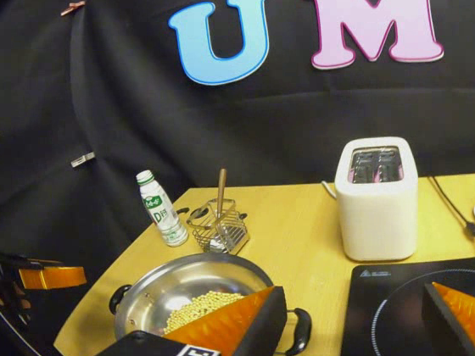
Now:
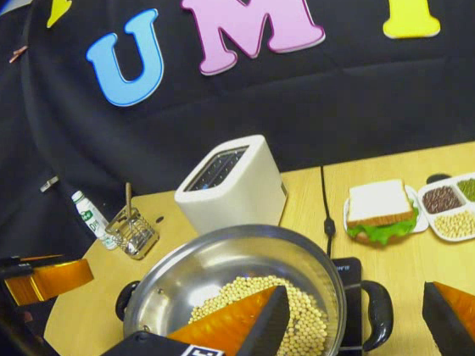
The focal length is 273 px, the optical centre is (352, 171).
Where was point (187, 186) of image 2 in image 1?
[348, 178]
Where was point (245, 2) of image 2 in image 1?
[373, 3]
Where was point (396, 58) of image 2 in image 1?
out of view
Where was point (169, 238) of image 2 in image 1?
[259, 237]
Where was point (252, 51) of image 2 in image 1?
[372, 53]
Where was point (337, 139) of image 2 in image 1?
[432, 152]
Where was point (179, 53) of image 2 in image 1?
[286, 40]
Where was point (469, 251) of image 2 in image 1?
out of view
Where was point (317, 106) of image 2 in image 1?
[422, 118]
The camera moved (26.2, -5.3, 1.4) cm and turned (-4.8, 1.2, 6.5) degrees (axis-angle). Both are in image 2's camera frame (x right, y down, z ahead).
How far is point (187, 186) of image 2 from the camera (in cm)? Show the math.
In image 1: (348, 178)
Lens distortion: too large to triangulate
Estimated depth ≈ 40.1 cm
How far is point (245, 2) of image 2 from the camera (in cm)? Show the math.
In image 1: (373, 3)
Lens distortion: too large to triangulate
Estimated depth ≈ 54.2 cm
